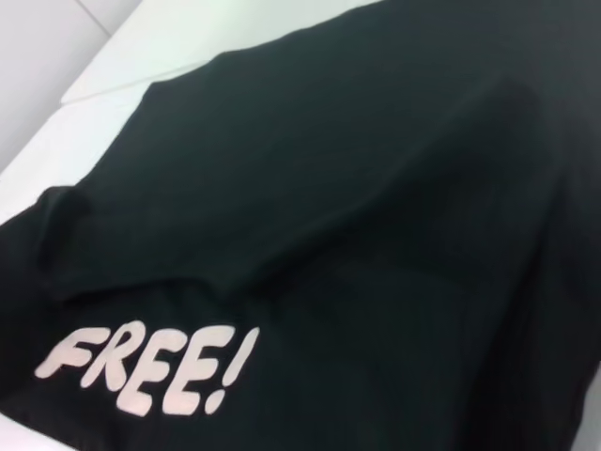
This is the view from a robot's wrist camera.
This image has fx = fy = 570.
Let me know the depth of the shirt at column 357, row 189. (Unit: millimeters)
approx. 358 millimeters

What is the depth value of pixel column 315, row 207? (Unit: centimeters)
approx. 36.9 centimeters

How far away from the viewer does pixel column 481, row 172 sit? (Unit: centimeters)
approx. 30.9 centimeters

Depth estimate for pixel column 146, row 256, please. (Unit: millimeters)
approx. 439 millimeters

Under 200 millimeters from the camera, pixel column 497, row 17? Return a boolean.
false

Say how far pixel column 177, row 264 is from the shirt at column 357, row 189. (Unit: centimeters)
approx. 14.5 centimeters

